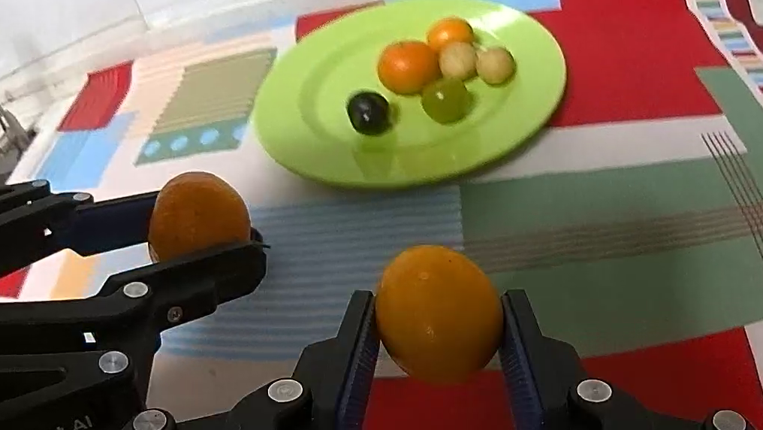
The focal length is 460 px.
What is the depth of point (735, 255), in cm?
20.1
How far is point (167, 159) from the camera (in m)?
0.317
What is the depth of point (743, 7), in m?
0.349
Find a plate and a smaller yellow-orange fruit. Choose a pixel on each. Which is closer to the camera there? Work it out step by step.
Plate: pixel (300, 118), depth ≈ 30.3 cm
Smaller yellow-orange fruit: pixel (199, 213), depth ≈ 13.4 cm
Depths: 13.4 < 30.3
Closer: smaller yellow-orange fruit
